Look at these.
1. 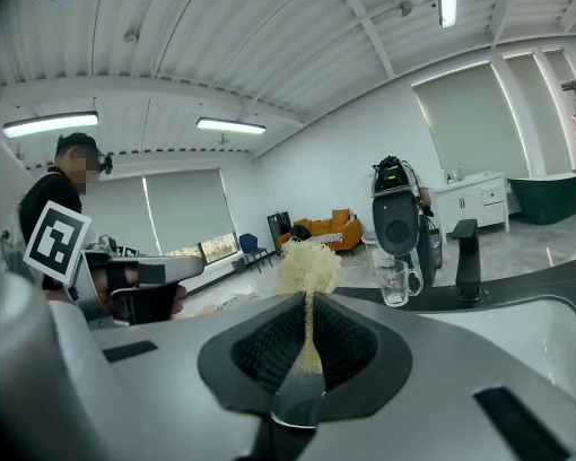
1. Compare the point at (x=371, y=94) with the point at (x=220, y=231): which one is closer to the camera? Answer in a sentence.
Between the point at (x=371, y=94) and the point at (x=220, y=231), the one that comes first in depth is the point at (x=371, y=94).
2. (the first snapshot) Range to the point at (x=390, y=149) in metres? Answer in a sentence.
The distance between the lens and the point at (x=390, y=149) is 2.31m.
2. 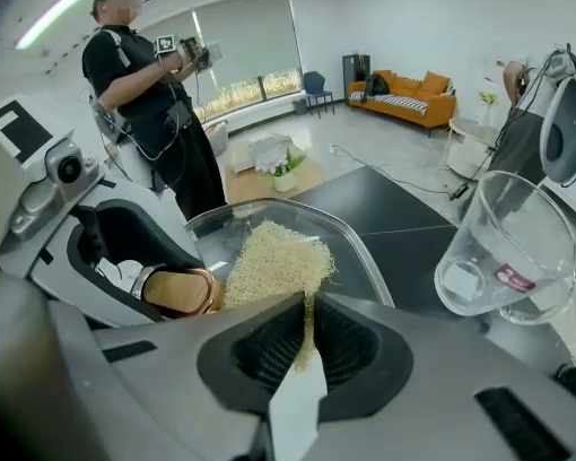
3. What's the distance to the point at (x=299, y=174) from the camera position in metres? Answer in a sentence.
Looking through the camera, the point at (x=299, y=174) is about 0.80m away.
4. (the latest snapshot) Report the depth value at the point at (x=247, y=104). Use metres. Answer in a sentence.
Relative to the camera, the point at (x=247, y=104) sits at a depth of 2.87m.
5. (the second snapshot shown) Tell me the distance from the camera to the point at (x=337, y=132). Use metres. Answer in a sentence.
The distance from the camera to the point at (x=337, y=132) comes out to 2.05m.
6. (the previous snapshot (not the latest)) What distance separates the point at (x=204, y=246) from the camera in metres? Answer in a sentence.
The distance from the camera to the point at (x=204, y=246) comes out to 3.66m.
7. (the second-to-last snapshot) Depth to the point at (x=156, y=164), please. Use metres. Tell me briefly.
The point at (x=156, y=164) lies at roughly 2.92m from the camera.
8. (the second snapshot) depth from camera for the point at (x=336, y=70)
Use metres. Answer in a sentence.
The point at (x=336, y=70) has a depth from the camera of 2.51m.
